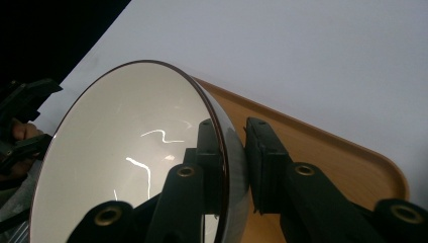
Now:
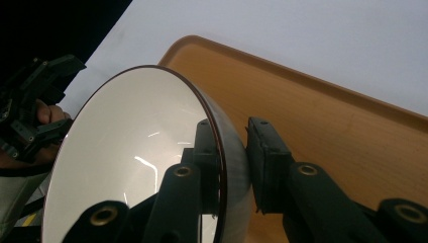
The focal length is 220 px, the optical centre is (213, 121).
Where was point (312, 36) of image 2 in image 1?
[253, 68]
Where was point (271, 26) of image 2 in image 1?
[223, 59]
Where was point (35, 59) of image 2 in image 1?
[13, 81]
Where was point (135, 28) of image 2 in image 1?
[109, 54]
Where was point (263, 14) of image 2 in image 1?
[218, 48]
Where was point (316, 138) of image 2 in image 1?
hidden
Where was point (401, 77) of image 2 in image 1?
[311, 100]
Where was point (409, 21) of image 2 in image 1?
[317, 60]
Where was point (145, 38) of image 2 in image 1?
[118, 64]
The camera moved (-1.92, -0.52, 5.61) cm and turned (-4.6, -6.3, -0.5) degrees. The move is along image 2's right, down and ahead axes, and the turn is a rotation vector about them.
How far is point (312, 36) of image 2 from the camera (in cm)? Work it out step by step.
Same point in image 1: (253, 68)
Lens distortion: small
Corrected for the turn = (253, 68) rotated by (4.6, 6.3, 0.5) degrees = (280, 48)
Parallax in x = 280 - 312 = -32 px
Pixels from centre = 280 - 213 = 67 px
Depth = (focal length * move right - pixels from centre * move ahead) / parallax = (220 * (-1.92) - 67 * 5.61) / (-32) = (-422.4 - 375.87) / (-32) = -798.27 / (-32) = 24.9 cm
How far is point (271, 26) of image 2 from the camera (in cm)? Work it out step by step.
Same point in image 1: (223, 59)
Lens distortion: small
Corrected for the turn = (223, 59) rotated by (4.6, 6.3, 0.5) degrees = (249, 39)
Parallax in x = 249 - 271 = -22 px
Pixels from centre = 249 - 213 = 36 px
Depth = (focal length * move right - pixels from centre * move ahead) / parallax = (220 * (-1.92) - 36 * 5.61) / (-22) = (-422.4 - 201.96) / (-22) = -624.36 / (-22) = 28.4 cm
